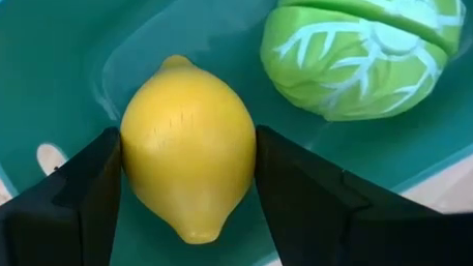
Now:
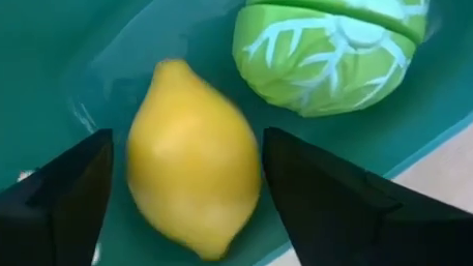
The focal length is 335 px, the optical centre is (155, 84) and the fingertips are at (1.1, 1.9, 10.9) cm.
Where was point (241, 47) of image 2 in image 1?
[271, 47]
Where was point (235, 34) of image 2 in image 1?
[265, 35]
